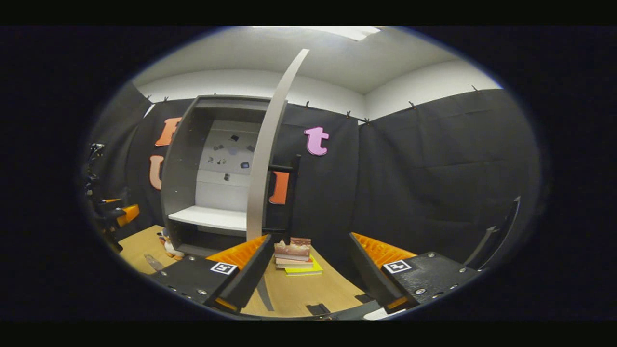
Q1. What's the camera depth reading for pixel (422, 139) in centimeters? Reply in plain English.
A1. That's 70.4 centimetres.

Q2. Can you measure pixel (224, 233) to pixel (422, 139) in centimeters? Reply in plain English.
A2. Straight line: 140.0 centimetres.

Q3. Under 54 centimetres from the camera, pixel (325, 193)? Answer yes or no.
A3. No.

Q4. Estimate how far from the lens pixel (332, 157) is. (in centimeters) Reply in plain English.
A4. 114.1 centimetres.

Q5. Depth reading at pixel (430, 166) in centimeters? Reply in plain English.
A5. 65.2 centimetres from the camera.

